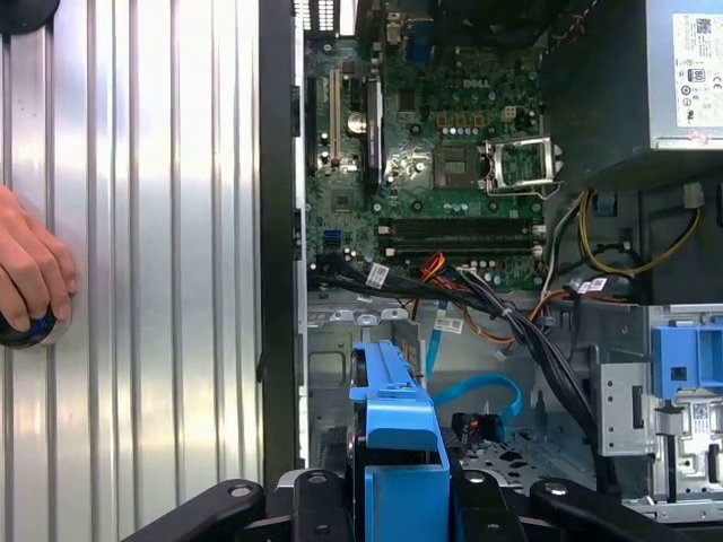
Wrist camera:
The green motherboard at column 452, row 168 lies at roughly 43.3 cm from the camera.
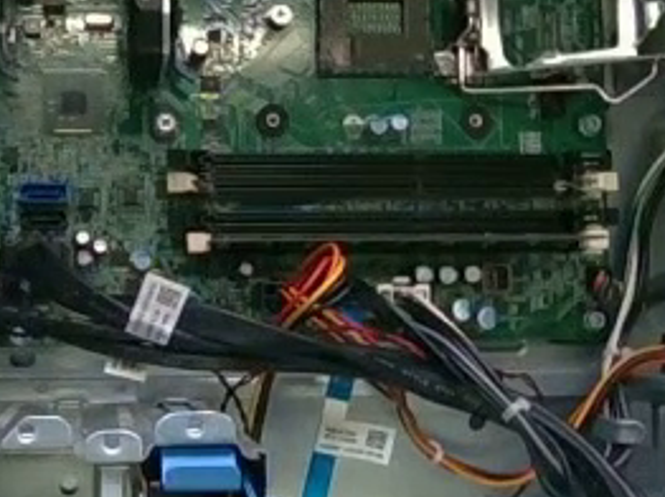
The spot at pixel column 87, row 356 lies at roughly 35.1 cm from the camera.
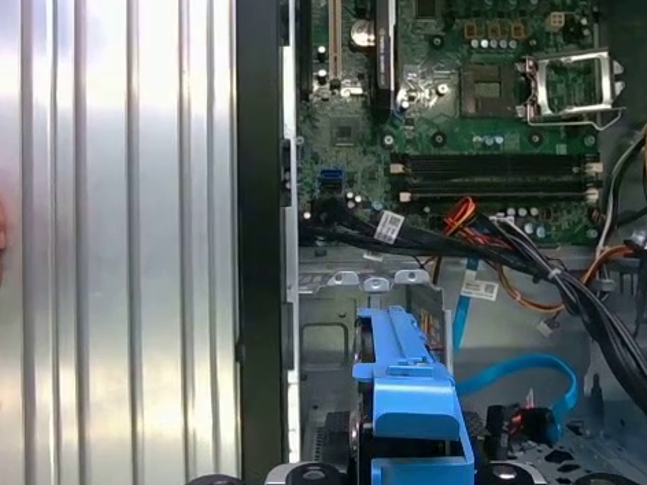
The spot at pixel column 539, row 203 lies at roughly 39.8 cm from the camera.
